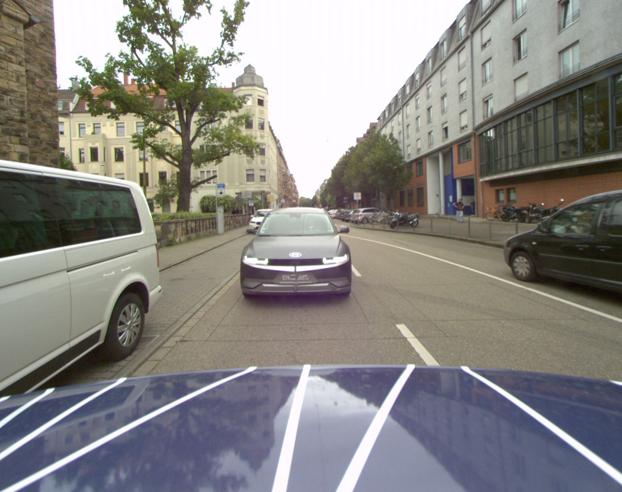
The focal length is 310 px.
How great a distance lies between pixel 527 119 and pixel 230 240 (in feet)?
61.4

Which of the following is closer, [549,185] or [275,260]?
[275,260]

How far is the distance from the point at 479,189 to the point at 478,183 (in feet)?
1.46

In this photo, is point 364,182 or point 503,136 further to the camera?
point 364,182

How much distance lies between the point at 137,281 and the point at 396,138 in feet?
158

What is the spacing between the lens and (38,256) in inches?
91.4

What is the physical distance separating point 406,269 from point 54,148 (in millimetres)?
13268

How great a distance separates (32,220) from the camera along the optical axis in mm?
2315

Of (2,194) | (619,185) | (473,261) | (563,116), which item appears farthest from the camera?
(563,116)

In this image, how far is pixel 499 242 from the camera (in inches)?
522

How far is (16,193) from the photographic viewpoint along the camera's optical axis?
86.3 inches

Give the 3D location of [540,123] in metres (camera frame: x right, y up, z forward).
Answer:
(12.90, 6.91, 16.75)

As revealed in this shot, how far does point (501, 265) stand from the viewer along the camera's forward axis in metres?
9.03

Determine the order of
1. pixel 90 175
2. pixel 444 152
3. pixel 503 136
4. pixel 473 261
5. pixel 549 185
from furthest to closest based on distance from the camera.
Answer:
pixel 90 175 > pixel 444 152 > pixel 503 136 > pixel 549 185 > pixel 473 261

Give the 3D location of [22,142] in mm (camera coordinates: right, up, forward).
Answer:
(-7712, 2759, 7866)

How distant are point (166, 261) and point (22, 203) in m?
8.36

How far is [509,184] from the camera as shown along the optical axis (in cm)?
2128

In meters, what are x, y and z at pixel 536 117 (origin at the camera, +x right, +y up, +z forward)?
(12.83, 7.29, 16.89)

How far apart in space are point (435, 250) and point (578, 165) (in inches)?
377

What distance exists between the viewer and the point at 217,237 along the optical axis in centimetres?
1826

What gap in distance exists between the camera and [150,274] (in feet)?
12.8

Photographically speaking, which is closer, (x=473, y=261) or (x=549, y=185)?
(x=473, y=261)

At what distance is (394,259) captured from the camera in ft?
33.6
